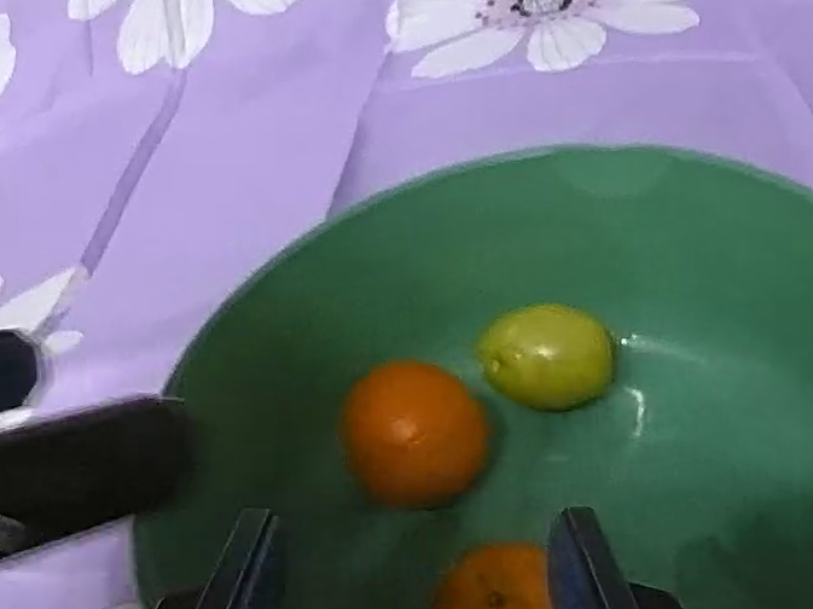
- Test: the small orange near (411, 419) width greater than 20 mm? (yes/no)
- Yes
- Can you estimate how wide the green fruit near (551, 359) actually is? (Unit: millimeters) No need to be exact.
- About 44 mm
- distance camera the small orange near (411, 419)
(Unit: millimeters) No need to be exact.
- About 217 mm
